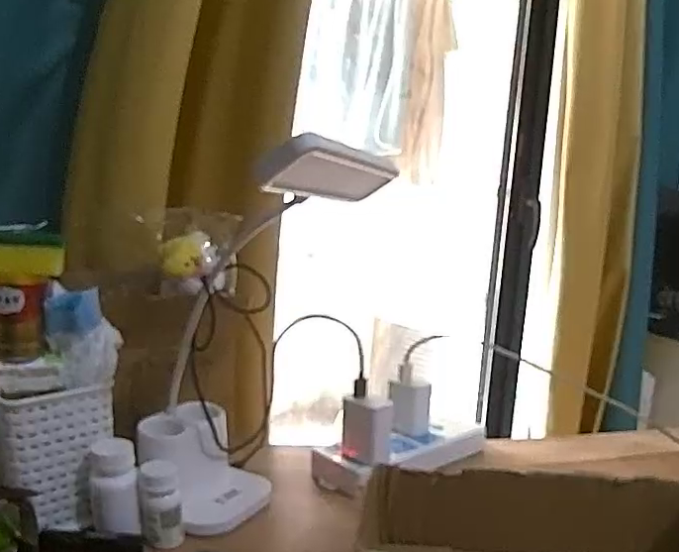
Please tell me the depth of pixel [527, 138] as seen from the camera.
A. 1.4 m
B. 2.4 m
C. 4.2 m
A.
Please tell me the depth of pixel [533, 188] as seen from the camera.
A. 1.4 m
B. 2.8 m
A.
Please tell me the depth of pixel [327, 411] as seen from the camera.
A. 2.2 m
B. 0.4 m
C. 1.2 m
D. 0.7 m
A.
Please tell me the depth of pixel [570, 127] as seen from the camera.
A. 1.7 m
B. 0.5 m
C. 0.7 m
D. 1.1 m
D.
Please tell me the depth of pixel [414, 204] as seen from the camera.
A. 1.9 m
B. 8.3 m
C. 5.1 m
D. 3.1 m
A.
Please tell me the depth of pixel [107, 121] as seen from the camera.
A. 1.0 m
B. 0.6 m
B.
